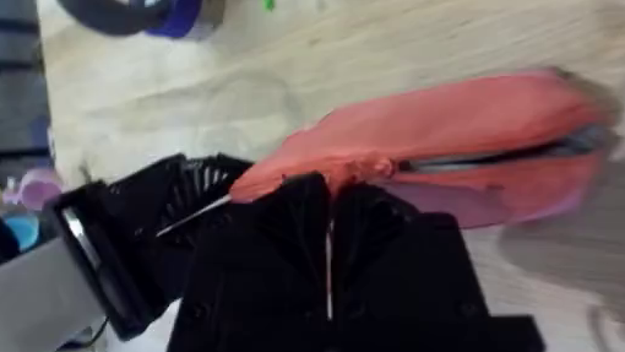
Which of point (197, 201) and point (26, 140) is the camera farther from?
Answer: point (26, 140)
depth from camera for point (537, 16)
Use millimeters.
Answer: 246
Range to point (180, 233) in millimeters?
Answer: 295
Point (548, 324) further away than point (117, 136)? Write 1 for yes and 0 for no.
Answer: 0
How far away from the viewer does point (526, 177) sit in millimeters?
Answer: 228
